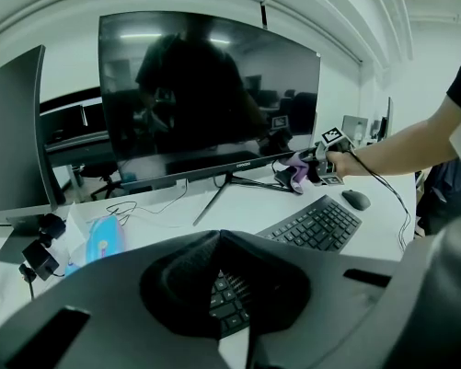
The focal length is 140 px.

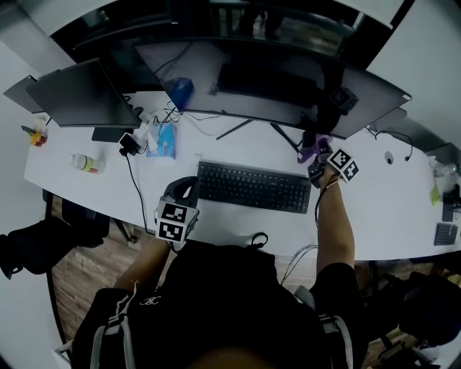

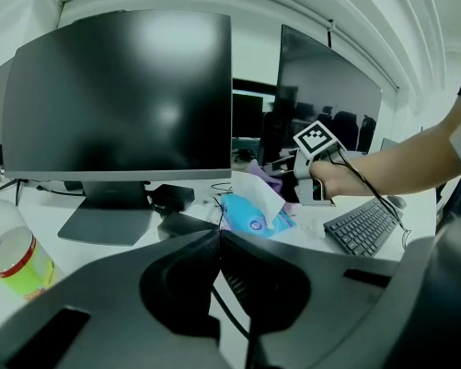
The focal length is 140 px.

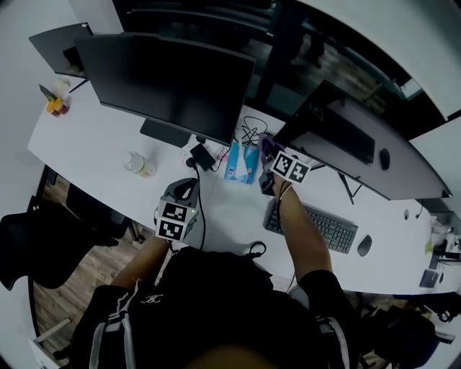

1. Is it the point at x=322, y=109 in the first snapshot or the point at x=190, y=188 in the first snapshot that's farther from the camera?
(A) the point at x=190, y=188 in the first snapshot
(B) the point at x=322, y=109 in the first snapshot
(B)
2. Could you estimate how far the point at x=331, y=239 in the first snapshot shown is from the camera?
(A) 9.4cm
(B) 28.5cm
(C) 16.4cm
(B)
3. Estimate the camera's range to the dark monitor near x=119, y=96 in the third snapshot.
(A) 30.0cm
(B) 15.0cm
(B)
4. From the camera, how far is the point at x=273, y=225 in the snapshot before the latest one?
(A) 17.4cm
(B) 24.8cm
(B)
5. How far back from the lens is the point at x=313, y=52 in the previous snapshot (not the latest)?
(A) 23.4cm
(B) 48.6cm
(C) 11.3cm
(A)
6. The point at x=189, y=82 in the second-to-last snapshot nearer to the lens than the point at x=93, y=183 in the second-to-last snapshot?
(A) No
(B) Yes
(B)
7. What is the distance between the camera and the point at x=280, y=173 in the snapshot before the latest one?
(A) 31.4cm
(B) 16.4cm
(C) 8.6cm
(A)
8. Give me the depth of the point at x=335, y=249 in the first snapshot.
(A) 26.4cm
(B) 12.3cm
(A)
